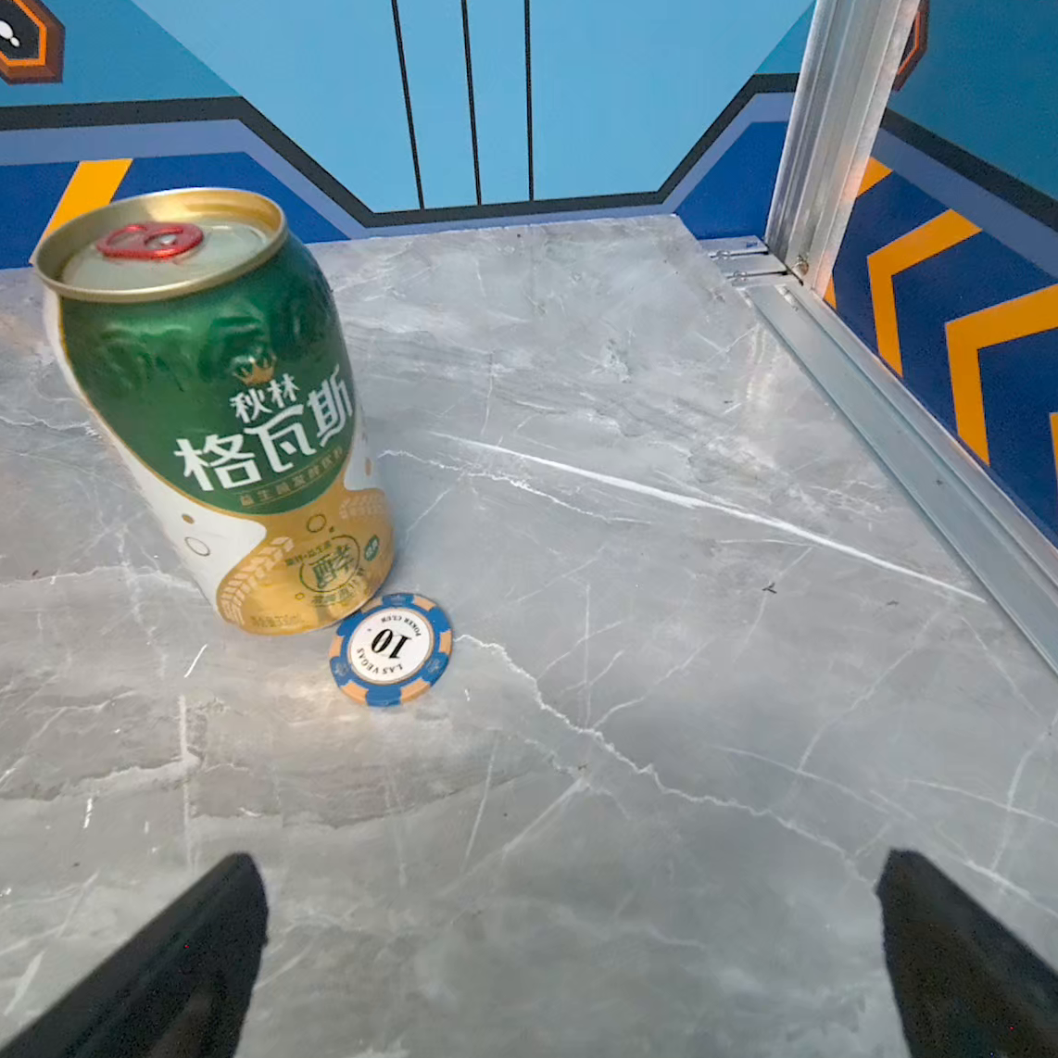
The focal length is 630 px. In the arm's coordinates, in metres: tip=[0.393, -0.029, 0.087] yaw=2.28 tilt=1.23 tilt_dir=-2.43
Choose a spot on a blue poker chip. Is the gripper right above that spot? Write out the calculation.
Blue poker chip: pixel (396, 640)
Spot straight below the gripper: (559, 990)
Gap right in the image ≈ -0.055 m
Gap up in the image ≈ 0.091 m
Image right, in the arm's axes = (cos(yaw), sin(yaw)) = (cos(2.28), sin(2.28)) = (-0.651, 0.759)
Image up, in the arm's axes = (-sin(yaw), cos(yaw)) = (-0.759, -0.651)
Move = gap right · image right + gap up · image up = -0.055 · (-0.651, 0.759) + 0.091 · (-0.759, -0.651) = (-0.033, -0.101) m
Target = tip + move = (0.393, -0.029) + (-0.033, -0.101) = (0.360, -0.130) m
Length of the move = √((-0.033)² + (-0.101)²) = 0.106 m
Lined up (within 0.02 m)? 0.106 ≥ 0.02, so no
